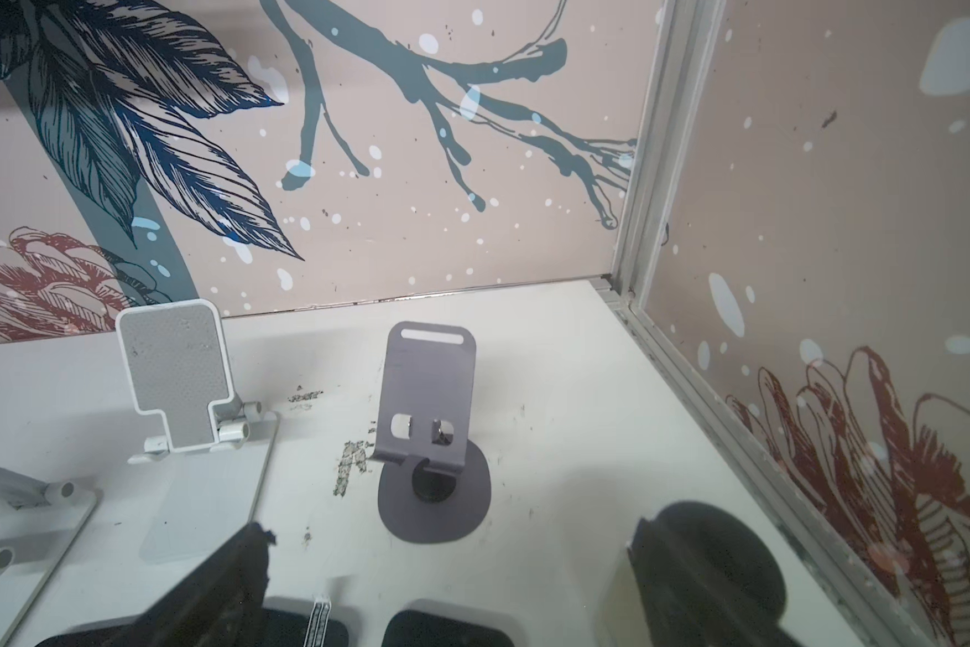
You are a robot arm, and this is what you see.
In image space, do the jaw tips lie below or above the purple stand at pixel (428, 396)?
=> below
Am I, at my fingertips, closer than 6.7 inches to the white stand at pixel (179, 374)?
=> no
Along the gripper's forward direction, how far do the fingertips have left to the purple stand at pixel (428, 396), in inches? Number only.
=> 5.0
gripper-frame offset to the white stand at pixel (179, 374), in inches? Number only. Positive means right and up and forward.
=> -7.3, -2.1, 6.0
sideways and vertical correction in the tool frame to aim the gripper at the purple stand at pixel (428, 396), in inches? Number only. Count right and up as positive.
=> -0.6, -2.1
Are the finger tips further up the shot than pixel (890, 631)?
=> yes
